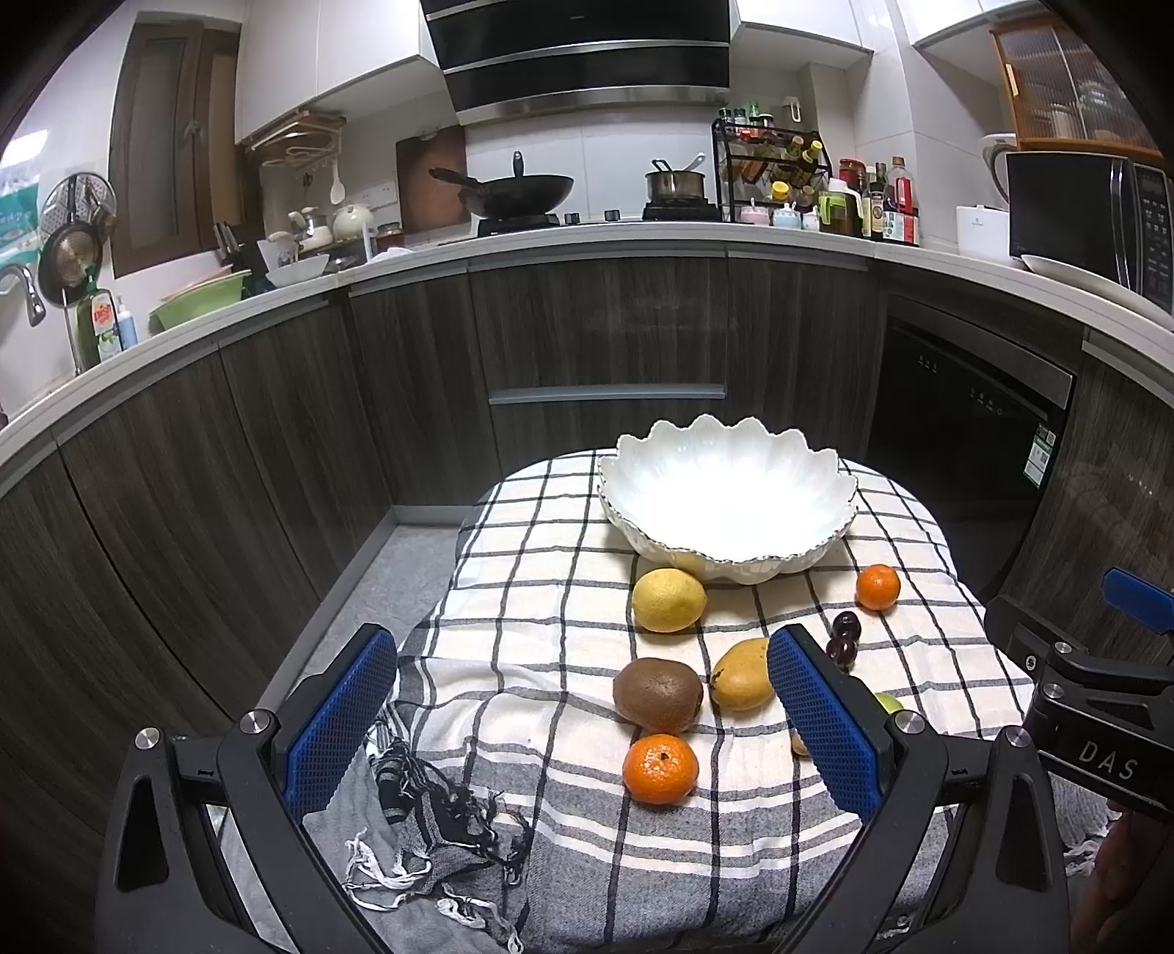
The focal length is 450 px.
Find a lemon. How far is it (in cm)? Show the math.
Location: (666, 597)
Edge pixels: (632, 600), (706, 600)
Span in the image = 706 − 632 = 74 px
Actual span ≈ 6.2 cm
Distance = focal length × actual span / span in the image = 450 × 6.2 / 74 = 37.7 cm
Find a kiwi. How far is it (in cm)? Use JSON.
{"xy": [658, 693], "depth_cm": 27.0}
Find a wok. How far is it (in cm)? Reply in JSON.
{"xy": [515, 197], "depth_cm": 98.4}
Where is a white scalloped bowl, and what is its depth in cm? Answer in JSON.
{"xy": [706, 498], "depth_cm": 53.8}
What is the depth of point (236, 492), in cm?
70.6
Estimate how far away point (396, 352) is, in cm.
106.1
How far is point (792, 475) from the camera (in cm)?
51.5
